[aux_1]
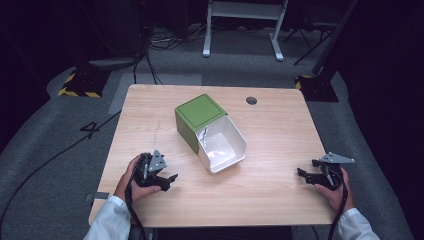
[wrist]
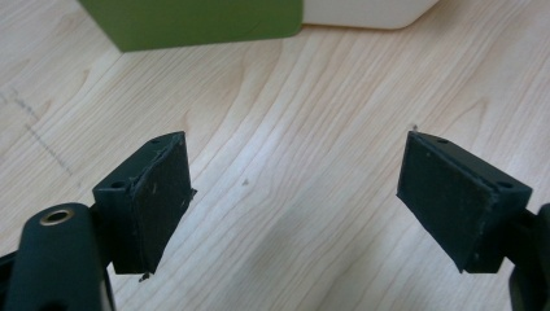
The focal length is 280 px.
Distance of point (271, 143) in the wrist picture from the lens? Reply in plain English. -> Roughly 0.165 m.
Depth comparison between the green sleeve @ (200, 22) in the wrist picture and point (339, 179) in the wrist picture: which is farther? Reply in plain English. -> The green sleeve @ (200, 22) in the wrist picture is more distant.
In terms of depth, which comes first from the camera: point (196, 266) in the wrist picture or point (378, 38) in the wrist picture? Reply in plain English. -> Point (196, 266) in the wrist picture, it seems.
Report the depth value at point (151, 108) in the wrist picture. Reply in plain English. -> Maybe 0.187 m.
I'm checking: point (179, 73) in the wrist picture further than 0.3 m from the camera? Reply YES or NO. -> NO
